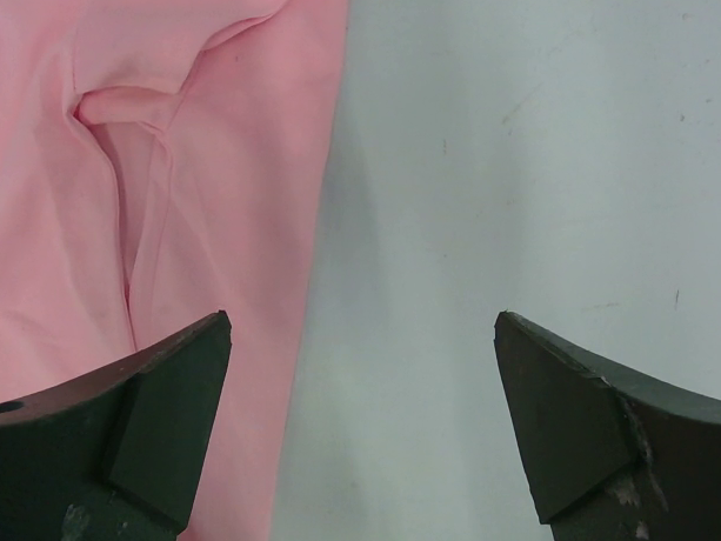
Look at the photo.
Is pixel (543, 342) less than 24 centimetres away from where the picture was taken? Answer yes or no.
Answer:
Yes
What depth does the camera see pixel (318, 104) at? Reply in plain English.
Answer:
Somewhere near 27 centimetres.
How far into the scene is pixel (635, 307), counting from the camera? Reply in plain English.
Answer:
Roughly 29 centimetres.
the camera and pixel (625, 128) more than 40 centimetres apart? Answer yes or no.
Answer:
No
